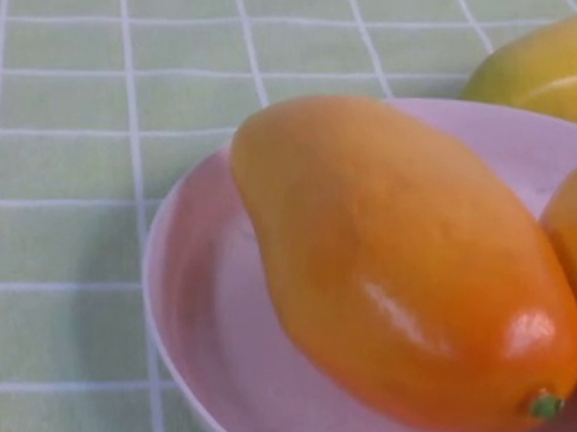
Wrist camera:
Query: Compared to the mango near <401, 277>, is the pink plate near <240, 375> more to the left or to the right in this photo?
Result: Left.
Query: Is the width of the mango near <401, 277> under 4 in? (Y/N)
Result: Y.
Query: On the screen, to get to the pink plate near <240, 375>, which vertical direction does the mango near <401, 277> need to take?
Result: Down.
